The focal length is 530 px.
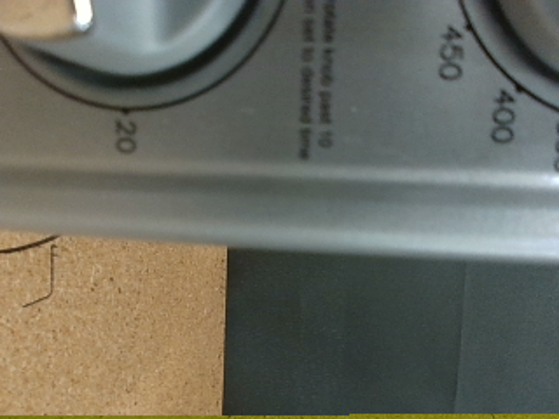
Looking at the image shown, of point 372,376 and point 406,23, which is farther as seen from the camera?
point 372,376

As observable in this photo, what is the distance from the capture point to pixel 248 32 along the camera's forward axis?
67mm

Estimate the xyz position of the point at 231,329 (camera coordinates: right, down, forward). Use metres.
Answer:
(-0.049, 0.106, 0.465)

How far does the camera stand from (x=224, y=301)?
1.501 ft

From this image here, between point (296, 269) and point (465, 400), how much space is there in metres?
0.165

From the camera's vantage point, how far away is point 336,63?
66mm

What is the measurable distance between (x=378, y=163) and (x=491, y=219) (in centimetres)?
1.5

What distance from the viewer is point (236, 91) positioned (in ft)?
0.223

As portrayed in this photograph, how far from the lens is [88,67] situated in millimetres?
70

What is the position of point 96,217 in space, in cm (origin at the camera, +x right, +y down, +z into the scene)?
(-2.6, 0.1, 7.2)

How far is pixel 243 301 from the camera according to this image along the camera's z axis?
0.460 meters

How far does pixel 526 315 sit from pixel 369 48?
384 millimetres

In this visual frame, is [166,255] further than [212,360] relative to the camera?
No

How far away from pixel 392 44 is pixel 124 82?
0.034 metres

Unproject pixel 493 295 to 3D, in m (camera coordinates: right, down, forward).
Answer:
(0.154, 0.066, 0.402)

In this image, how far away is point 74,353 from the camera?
0.840ft

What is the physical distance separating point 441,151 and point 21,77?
55 mm

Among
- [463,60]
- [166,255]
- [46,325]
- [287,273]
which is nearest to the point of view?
[463,60]

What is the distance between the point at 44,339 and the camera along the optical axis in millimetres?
235

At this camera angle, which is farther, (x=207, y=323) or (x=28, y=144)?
(x=207, y=323)

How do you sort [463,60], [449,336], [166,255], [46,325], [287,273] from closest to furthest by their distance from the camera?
[463,60], [46,325], [166,255], [449,336], [287,273]

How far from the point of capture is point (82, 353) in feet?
0.864
